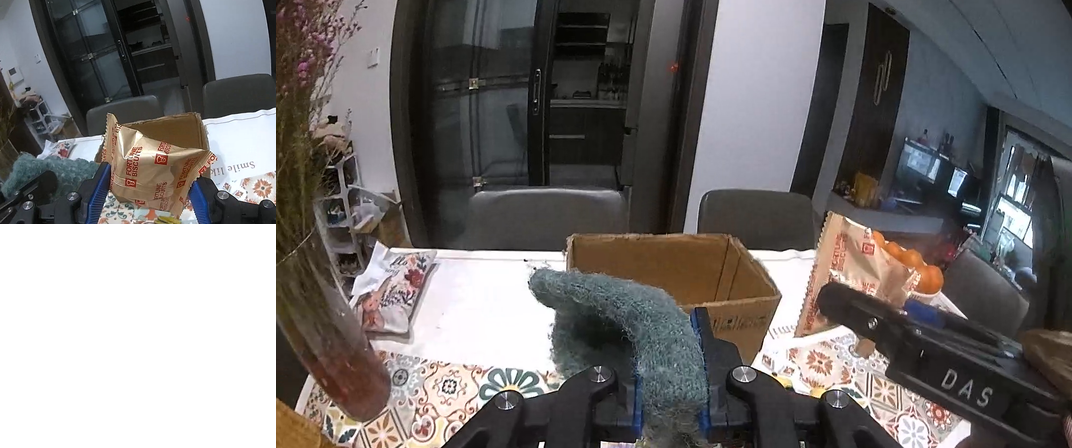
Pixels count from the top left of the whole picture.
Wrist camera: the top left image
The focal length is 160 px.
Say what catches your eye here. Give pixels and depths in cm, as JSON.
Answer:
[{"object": "glove", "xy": [70, 170], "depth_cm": 15.2}]

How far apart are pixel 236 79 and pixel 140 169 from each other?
2.185 ft

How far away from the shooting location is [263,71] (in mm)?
1107

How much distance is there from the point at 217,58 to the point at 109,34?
982 millimetres

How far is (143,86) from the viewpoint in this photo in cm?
343.8

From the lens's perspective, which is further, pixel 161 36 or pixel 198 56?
pixel 161 36

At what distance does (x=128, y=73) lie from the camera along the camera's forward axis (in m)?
1.511

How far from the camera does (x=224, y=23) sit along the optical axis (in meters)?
1.020

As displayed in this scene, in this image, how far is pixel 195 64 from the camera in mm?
1469

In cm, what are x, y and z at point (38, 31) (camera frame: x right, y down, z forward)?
(-107.3, -87.4, 133.1)

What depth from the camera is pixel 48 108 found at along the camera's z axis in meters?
1.785

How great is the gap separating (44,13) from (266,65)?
2296mm

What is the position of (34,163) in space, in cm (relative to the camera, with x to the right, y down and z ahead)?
(-11.3, 5.3, 14.2)

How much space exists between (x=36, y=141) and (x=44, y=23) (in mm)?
1444

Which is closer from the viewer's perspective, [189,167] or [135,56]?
[189,167]

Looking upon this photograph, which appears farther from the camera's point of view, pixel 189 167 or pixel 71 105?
pixel 71 105

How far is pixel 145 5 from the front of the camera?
2800mm

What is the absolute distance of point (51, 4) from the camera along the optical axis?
1.273 metres
